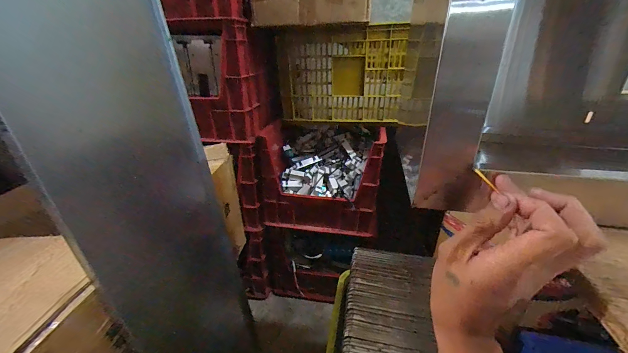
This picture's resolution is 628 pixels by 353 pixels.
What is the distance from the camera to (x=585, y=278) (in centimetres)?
21.5

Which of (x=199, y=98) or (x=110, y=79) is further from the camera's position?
(x=199, y=98)

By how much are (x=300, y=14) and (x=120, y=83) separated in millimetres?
512

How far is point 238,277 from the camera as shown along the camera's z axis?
82.9 centimetres

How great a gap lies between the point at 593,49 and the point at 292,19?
24.83 inches

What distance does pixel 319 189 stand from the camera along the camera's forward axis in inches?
39.37

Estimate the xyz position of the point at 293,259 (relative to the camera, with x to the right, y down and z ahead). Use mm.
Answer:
(-83, 329, 1095)

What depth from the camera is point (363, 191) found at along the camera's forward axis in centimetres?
92.0

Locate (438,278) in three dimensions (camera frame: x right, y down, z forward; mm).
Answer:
(114, 94, 253)

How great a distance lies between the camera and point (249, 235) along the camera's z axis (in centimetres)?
102.1

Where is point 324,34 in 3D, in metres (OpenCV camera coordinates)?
(0.035, -0.455, 0.880)

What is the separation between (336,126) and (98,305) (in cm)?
98.3

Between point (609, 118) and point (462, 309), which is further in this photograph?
point (609, 118)

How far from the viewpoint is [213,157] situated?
770 millimetres

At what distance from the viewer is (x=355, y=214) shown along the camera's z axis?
95.5cm

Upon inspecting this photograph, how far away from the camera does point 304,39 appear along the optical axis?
892 mm

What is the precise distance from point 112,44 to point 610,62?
0.745 metres

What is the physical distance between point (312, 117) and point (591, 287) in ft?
2.916

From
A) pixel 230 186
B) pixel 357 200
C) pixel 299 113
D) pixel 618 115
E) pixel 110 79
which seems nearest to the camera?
pixel 110 79

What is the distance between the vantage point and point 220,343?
2.718ft

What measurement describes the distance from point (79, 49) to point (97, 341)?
398 mm

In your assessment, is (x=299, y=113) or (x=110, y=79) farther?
(x=299, y=113)

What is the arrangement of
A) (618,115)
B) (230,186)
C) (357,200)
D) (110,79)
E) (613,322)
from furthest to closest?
(357,200) → (230,186) → (618,115) → (110,79) → (613,322)
